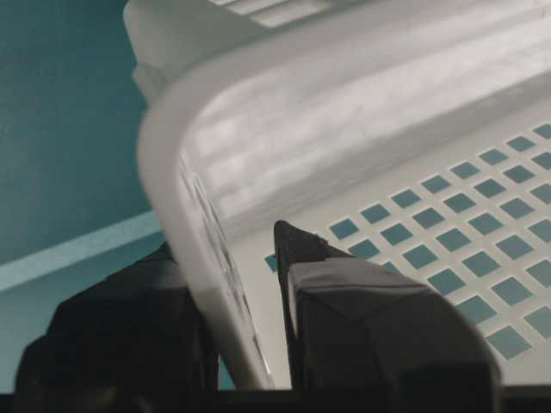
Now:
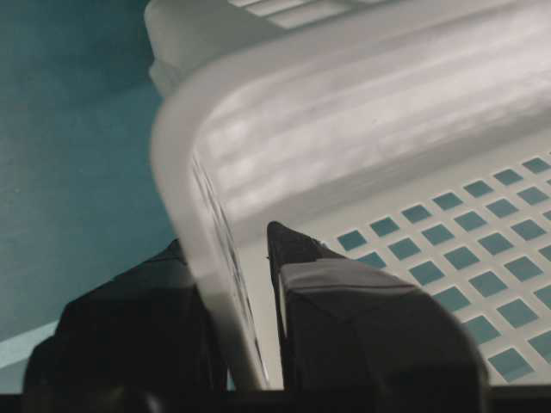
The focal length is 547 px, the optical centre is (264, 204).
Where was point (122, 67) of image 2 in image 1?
[103, 33]
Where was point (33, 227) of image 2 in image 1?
[23, 172]
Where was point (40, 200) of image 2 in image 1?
[30, 148]
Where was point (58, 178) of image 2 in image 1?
[46, 129]
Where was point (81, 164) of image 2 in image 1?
[66, 117]
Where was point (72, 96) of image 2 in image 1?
[60, 57]
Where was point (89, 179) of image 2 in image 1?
[73, 131]
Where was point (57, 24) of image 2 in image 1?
out of view
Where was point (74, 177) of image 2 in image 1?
[60, 129]
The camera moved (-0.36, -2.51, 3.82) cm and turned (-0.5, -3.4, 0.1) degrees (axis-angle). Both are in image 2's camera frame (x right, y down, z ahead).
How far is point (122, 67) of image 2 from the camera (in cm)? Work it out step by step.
In image 1: (103, 33)
Lens distortion: small
Corrected for the turn = (103, 33) rotated by (0.5, 3.4, -0.1) degrees = (137, 31)
Disparity in y = 31 - 67 = -36 px
Pixels from centre = 31 - 204 = -173 px
Depth = (focal length * move down - pixels from centre * move ahead) / disparity = (547 * (-2.51) - (-173) * 3.82) / (-36) = (-1372.97 - (-660.86)) / (-36) = -712.11 / (-36) = 19.8 cm
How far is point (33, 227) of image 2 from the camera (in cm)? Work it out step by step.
In image 1: (23, 172)
Lens distortion: small
Corrected for the turn = (23, 172) rotated by (0.5, 3.4, -0.1) degrees = (61, 168)
Disparity in y = 168 - 227 = -59 px
Pixels from centre = 168 - 204 = -36 px
Depth = (focal length * move down - pixels from centre * move ahead) / disparity = (547 * (-2.51) - (-36) * 3.82) / (-59) = (-1372.97 - (-137.52)) / (-59) = -1235.45 / (-59) = 20.9 cm
